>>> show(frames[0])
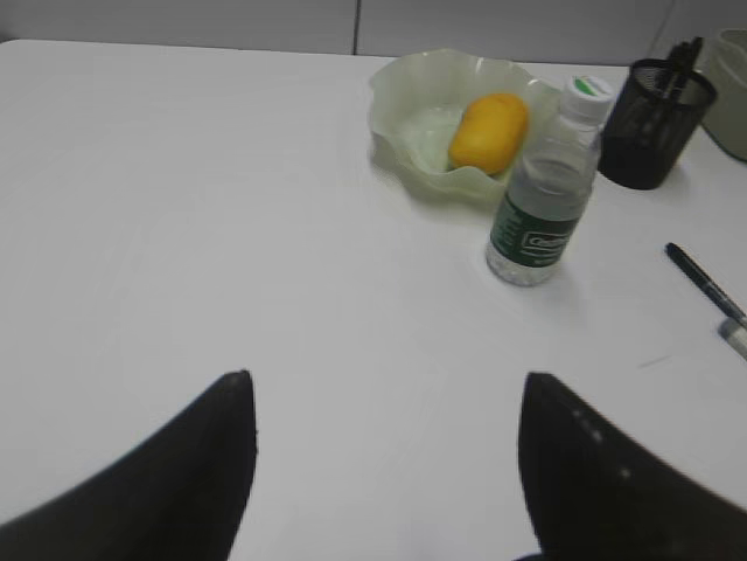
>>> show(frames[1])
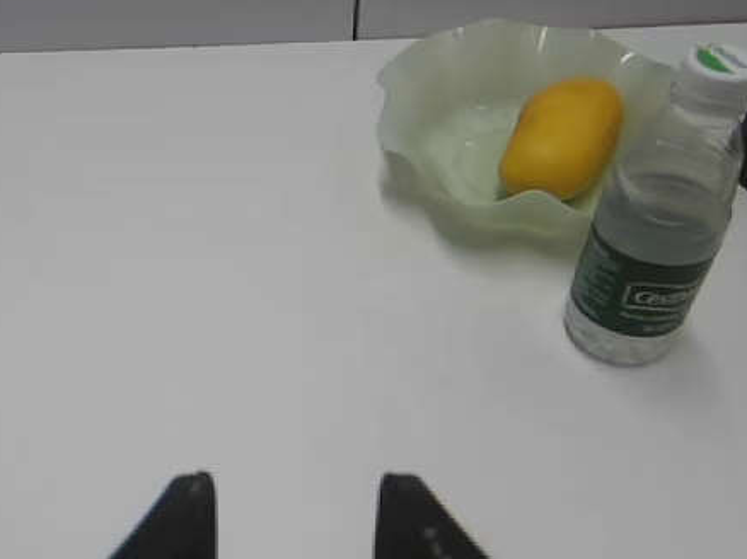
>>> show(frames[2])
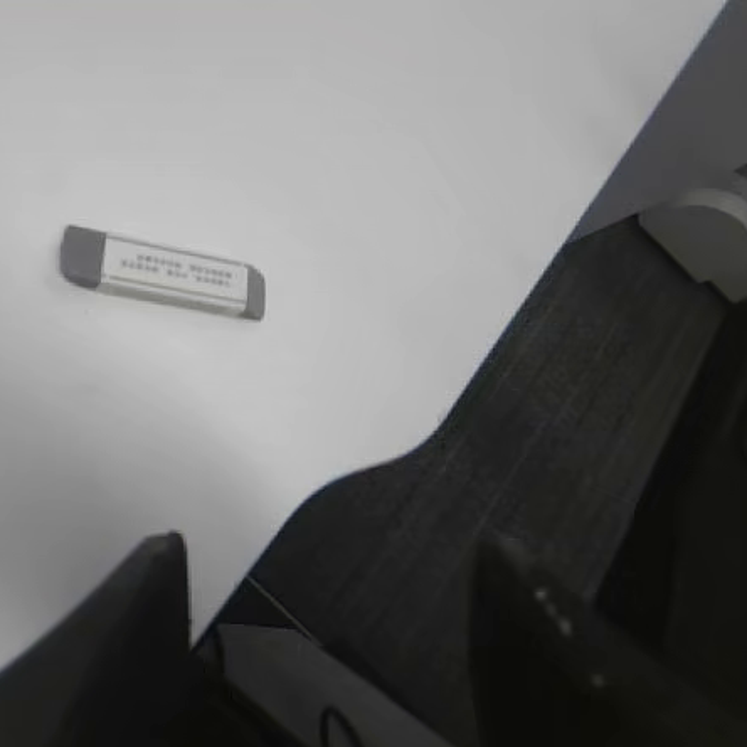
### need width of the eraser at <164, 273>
1.7 cm

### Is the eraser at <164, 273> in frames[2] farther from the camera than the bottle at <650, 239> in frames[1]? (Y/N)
N

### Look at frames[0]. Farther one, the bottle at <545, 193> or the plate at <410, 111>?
the plate

